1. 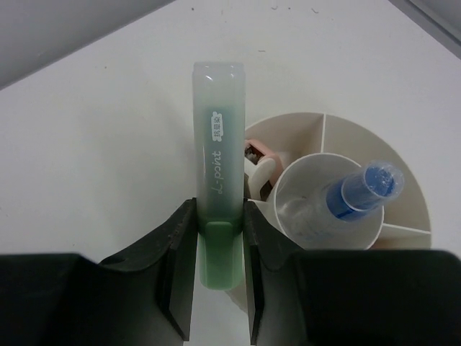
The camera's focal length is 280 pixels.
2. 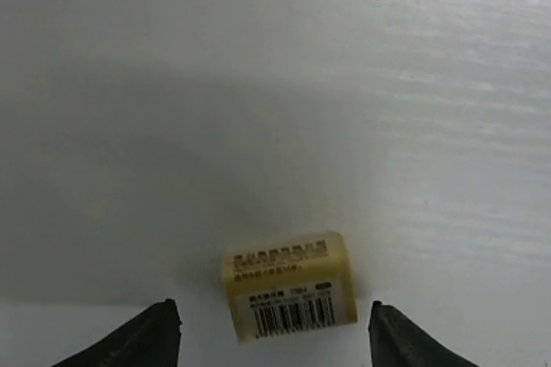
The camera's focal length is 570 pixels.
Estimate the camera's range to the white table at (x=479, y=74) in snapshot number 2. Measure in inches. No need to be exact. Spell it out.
five inches
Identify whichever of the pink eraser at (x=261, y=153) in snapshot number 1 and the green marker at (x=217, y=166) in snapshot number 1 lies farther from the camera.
the pink eraser
